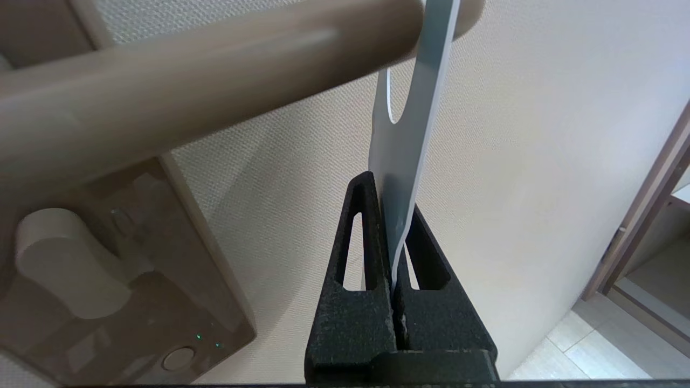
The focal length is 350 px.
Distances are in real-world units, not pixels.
Operator: Quick check: how far is point (566, 316) from point (613, 311)? Reply in plain English.
Robot: Point (566, 316) and point (613, 311) sit about 12.9 centimetres from each other.
Operator: What is the distance between point (571, 306) and point (610, 241), measured point to point? Reply in plain English.
Robot: A string stretched from point (571, 306) to point (610, 241) would measure 25.0 centimetres.
Operator: distance camera point (300, 342)
Reply in plain English.
Robot: Point (300, 342) is at a depth of 28.4 centimetres.
Operator: Given 25 centimetres, is point (506, 263) nearer the camera than that?
Robot: No.
Operator: Quick one: how much further out is point (613, 311) than point (582, 117)? Reply in plain English.
Robot: Along the optical axis, point (613, 311) lies beyond point (582, 117) by 62.2 centimetres.
